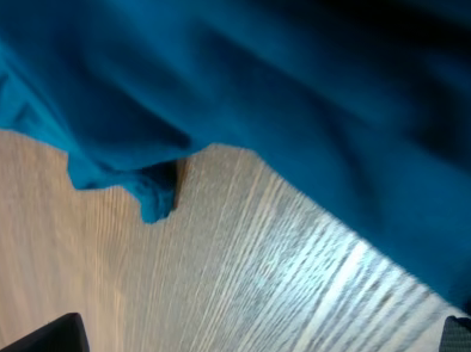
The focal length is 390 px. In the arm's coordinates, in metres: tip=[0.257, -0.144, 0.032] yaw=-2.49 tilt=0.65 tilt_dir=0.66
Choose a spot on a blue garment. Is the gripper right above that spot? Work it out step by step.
Blue garment: at (439, 98)
Where the gripper would land: (356, 253)
Error right in the picture ≈ 0.019 m
Error up in the picture ≈ 0.055 m
Picture right, in the arm's axes = (cos(yaw), sin(yaw)) = (cos(-2.49), sin(-2.49)) = (-0.795, -0.606)
Picture up, in the arm's axes = (-sin(yaw), cos(yaw)) = (0.606, -0.795)
Move = error right × picture right + error up × picture up = 0.019 × (-0.795, -0.606) + 0.055 × (0.606, -0.795) = (0.018, -0.055) m
Goal = tip + move = (0.257, -0.144) + (0.018, -0.055) = (0.275, -0.199) m
Length of the move = √(0.018² + (-0.055)²) = 0.058 m
Lined up (within 0.02 m)? 0.058 ≥ 0.02, so no
